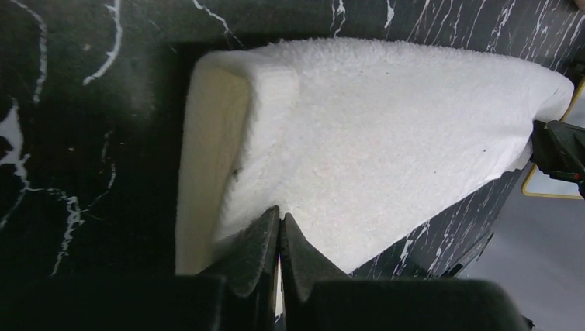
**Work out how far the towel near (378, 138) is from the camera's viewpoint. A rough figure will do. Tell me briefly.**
It's roughly 17 centimetres from the lens.

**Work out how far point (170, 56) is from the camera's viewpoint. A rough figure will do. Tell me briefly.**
It's roughly 9 centimetres from the lens.

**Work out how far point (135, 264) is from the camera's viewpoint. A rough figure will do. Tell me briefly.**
It's roughly 11 centimetres from the lens.

